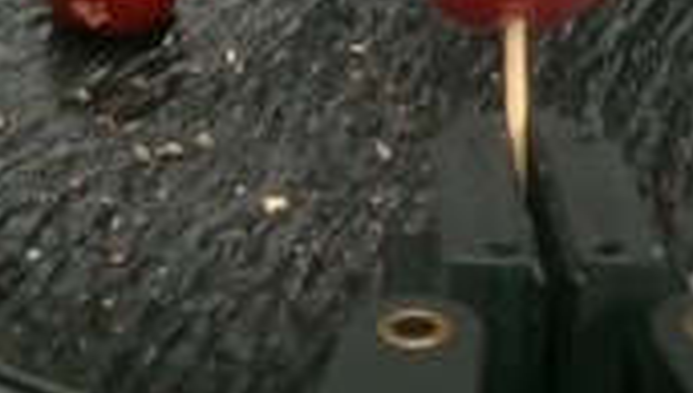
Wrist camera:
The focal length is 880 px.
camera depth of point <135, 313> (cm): 15.6
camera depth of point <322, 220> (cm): 17.7
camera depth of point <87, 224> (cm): 16.8
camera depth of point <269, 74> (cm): 20.2
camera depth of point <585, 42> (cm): 21.2
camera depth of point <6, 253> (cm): 16.0
